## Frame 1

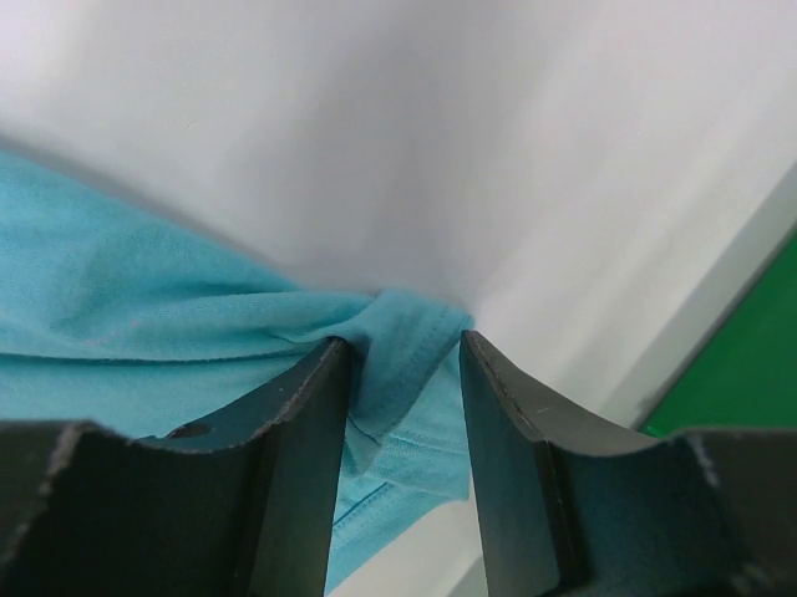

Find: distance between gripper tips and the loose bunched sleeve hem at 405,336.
0.3 inches
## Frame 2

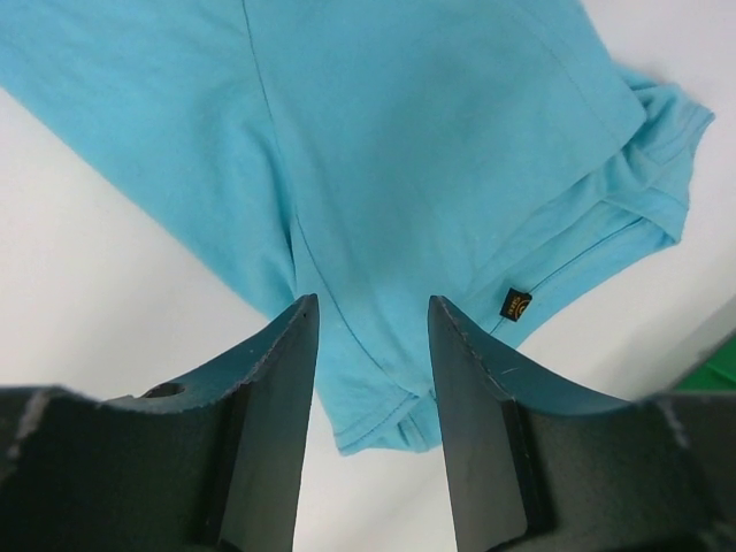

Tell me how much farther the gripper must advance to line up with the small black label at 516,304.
2.2 inches
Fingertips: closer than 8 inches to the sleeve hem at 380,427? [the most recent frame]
yes
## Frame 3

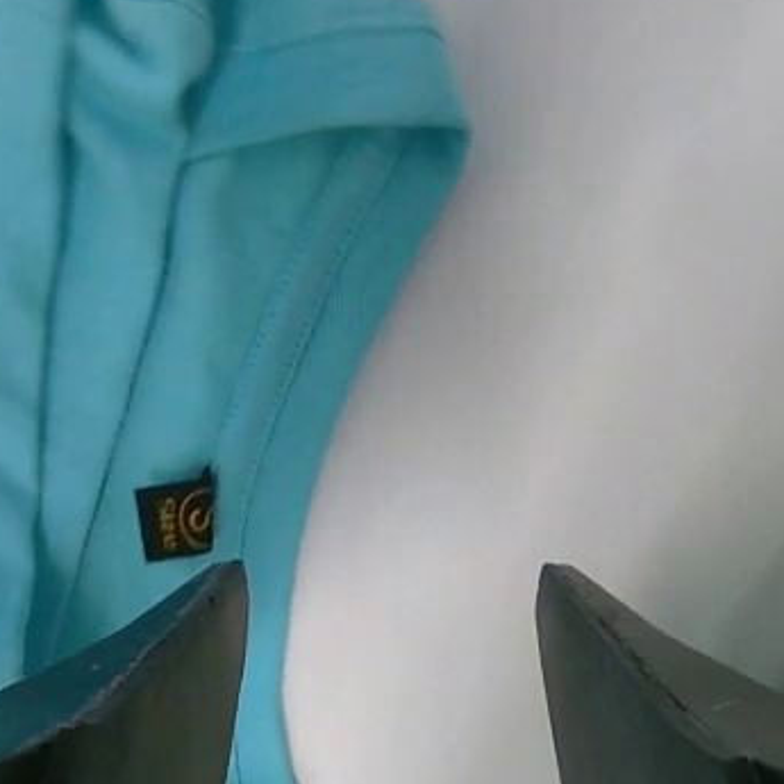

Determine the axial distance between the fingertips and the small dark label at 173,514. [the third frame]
1.2 inches
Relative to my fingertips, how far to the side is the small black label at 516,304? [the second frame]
right: 2.9 inches
